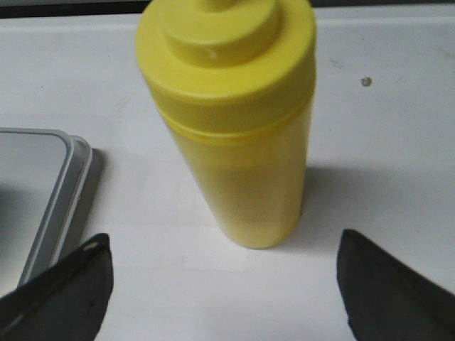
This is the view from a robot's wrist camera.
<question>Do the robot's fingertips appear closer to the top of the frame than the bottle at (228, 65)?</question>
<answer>no</answer>
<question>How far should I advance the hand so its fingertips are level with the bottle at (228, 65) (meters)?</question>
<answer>0.010 m</answer>
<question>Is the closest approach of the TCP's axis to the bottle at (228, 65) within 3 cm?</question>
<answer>no</answer>
